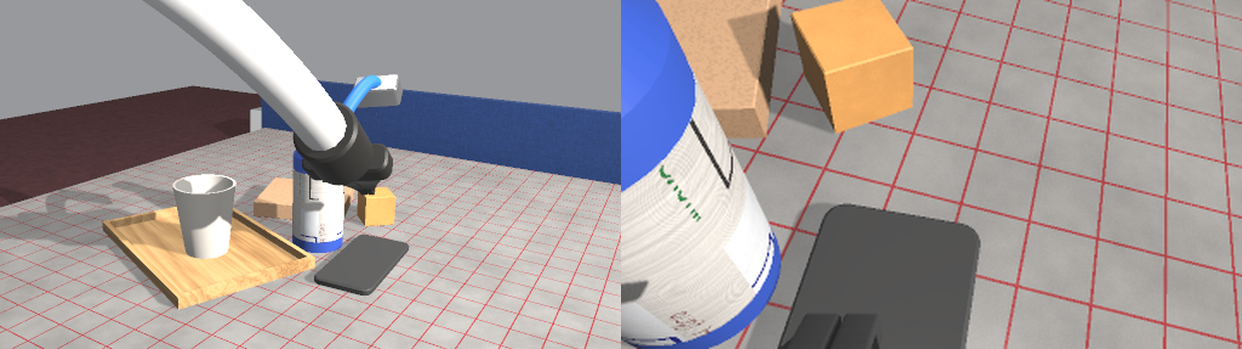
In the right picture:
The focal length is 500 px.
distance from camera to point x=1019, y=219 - 9.5 in.
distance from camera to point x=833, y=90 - 9.4 in.
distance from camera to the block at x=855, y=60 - 9.2 in.
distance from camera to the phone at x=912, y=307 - 8.1 in.
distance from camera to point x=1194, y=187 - 10.0 in.
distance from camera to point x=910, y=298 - 8.2 in.
